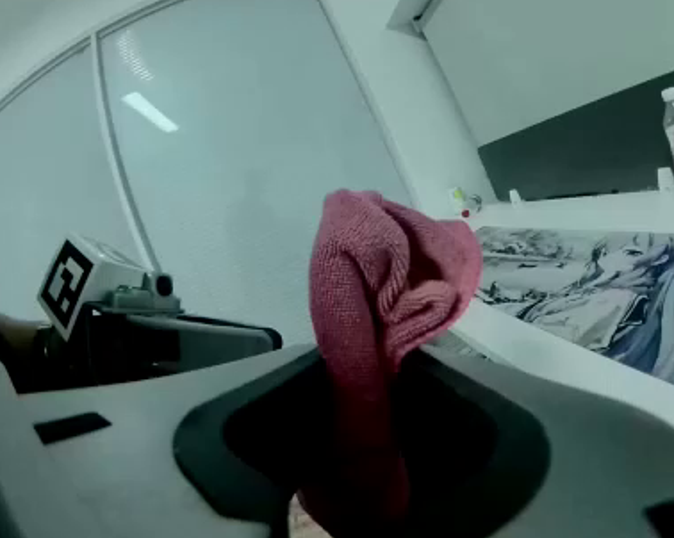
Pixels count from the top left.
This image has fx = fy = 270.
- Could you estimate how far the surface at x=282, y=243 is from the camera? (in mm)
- 1166 mm.
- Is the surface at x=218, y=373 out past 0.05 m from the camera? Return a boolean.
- True
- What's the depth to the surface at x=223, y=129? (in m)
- 1.058 m.
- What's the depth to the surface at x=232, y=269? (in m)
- 1.166 m.
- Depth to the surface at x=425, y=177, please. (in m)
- 1.150 m.
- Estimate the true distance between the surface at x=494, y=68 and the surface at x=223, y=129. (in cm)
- 120.1 cm.
